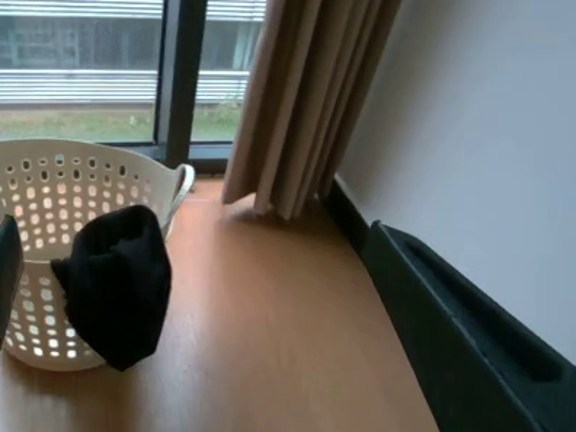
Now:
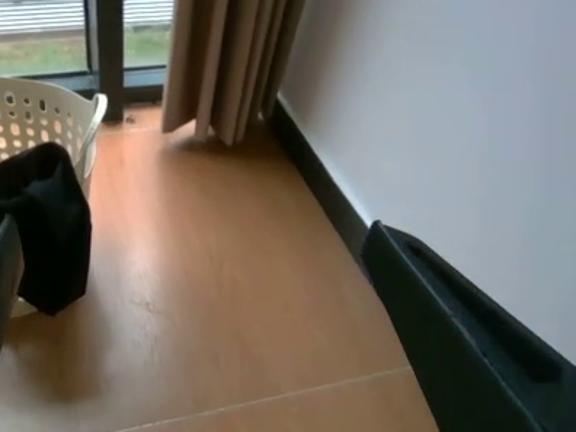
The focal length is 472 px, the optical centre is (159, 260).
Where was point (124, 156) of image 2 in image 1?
[184, 223]
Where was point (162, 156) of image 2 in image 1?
[220, 226]
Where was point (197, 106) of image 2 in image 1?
[258, 181]
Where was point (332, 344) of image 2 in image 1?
[395, 427]
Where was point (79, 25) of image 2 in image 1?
[149, 101]
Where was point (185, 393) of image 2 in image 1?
out of view
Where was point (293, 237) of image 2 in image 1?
[351, 314]
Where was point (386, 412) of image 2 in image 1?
out of view
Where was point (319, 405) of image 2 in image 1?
out of view
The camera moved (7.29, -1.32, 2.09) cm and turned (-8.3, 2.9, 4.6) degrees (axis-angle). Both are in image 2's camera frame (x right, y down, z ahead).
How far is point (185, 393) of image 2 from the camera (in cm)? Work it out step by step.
Match in image 1: out of view, so can't triangulate
Depth by eye: about 75.3 cm
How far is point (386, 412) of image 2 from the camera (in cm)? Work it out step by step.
Match in image 1: out of view, so can't triangulate
Depth by eye: about 74.6 cm
